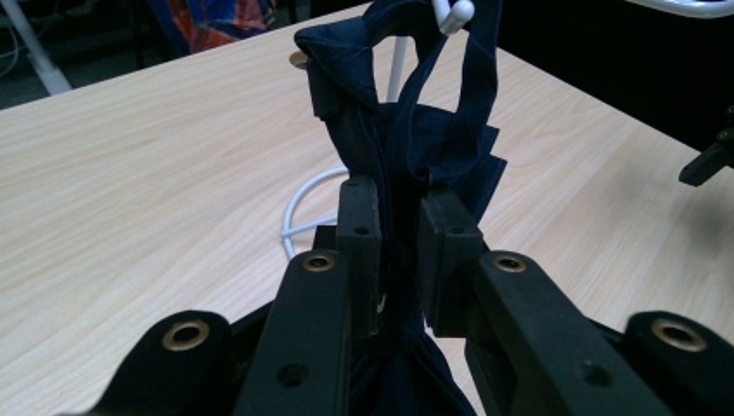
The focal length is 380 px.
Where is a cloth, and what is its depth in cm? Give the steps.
Pixel: (205, 23)
Edge pixels: (161, 26), (267, 26)
Apparent size = 267 - 161 = 106 px
True size: about 25.9 cm
Depth = focal length * true size / apparent size = 380 * 25.9 / 106 = 92.8 cm
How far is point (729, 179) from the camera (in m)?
0.409
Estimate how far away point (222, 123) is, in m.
0.367
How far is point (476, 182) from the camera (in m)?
0.123
